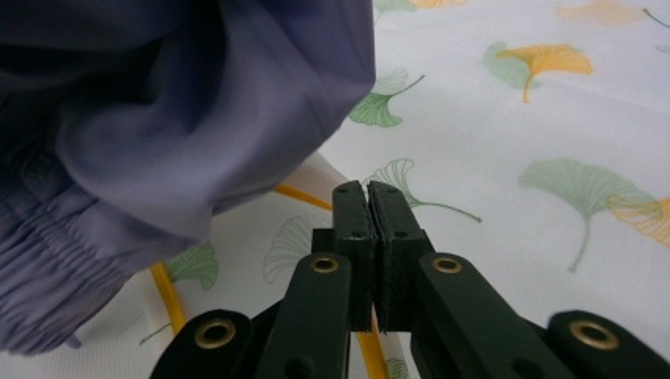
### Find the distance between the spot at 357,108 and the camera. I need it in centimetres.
21.8 cm

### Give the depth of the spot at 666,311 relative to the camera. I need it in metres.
0.119 m

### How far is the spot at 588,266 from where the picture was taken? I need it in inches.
5.3 in

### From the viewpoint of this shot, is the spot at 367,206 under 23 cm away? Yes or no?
yes

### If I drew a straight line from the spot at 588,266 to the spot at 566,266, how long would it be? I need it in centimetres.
0.8 cm

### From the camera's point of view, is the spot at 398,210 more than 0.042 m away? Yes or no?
yes

